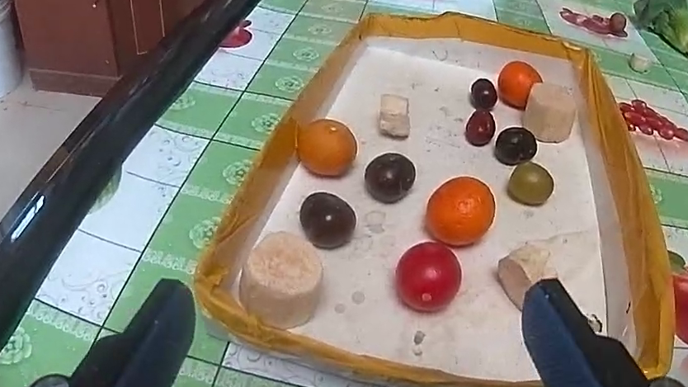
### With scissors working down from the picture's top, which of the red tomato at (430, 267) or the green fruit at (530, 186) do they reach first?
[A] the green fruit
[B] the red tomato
A

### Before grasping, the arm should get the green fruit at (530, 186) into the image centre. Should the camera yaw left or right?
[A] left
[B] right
B

